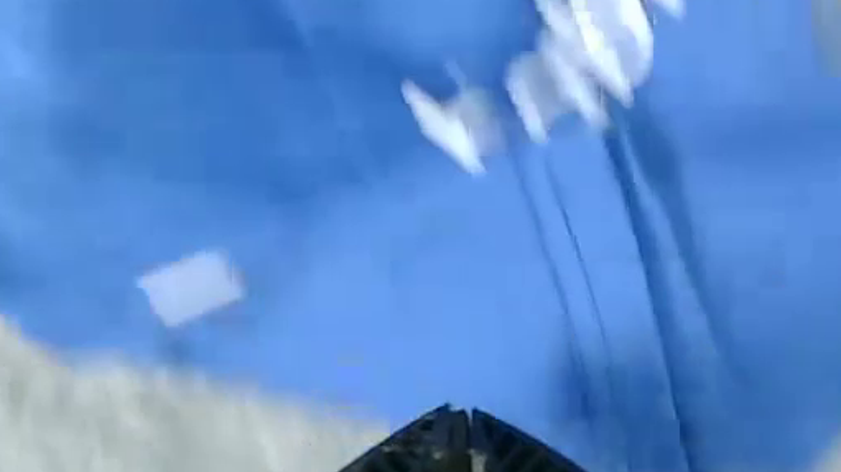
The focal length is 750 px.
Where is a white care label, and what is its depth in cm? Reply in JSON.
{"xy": [195, 286], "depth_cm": 17.2}
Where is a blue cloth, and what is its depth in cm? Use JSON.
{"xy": [683, 291], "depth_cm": 16.9}
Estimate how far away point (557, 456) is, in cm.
11.8
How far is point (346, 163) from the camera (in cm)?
15.9
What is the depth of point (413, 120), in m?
0.155
